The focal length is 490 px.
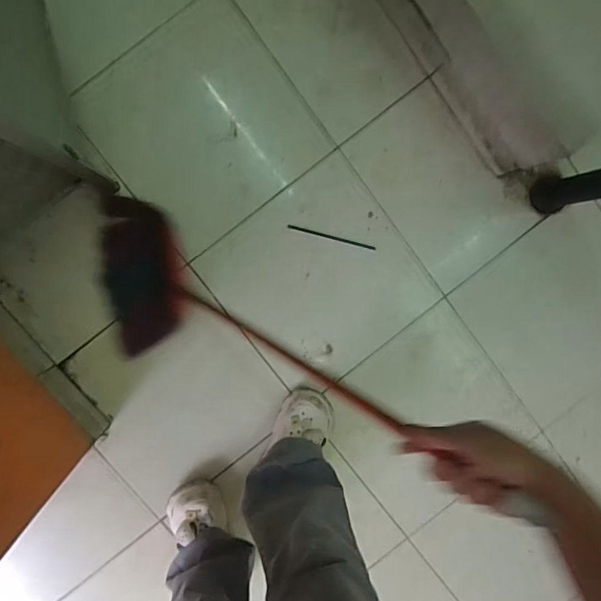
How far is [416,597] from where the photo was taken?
3.593 feet

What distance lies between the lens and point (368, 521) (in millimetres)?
1102

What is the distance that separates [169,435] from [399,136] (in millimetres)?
792

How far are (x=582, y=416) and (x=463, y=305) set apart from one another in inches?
15.34

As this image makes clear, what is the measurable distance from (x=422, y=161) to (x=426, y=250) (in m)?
0.185

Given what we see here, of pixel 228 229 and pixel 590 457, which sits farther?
pixel 590 457

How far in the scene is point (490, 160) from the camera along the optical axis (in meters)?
1.030

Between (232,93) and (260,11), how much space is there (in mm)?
188

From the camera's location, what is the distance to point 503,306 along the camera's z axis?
114.6cm

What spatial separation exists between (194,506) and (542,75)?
1.001 m

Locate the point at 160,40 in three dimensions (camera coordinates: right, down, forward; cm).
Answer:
(-25.5, -47.0, 89.0)

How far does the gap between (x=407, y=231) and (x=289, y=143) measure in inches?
12.15

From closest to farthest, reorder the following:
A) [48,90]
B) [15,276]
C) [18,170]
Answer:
[18,170], [48,90], [15,276]

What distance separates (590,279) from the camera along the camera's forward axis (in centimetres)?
113.9

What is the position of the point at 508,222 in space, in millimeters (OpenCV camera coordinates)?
(456, -170, 1095)

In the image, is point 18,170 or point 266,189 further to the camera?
point 266,189

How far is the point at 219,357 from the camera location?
40.54 inches

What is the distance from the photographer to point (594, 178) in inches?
38.25

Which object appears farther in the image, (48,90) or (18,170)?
(48,90)

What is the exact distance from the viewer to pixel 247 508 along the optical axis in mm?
841

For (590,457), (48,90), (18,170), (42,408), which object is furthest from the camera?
(590,457)

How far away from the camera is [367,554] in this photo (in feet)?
3.603

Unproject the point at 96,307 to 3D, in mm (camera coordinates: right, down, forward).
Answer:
(-416, 15, 980)
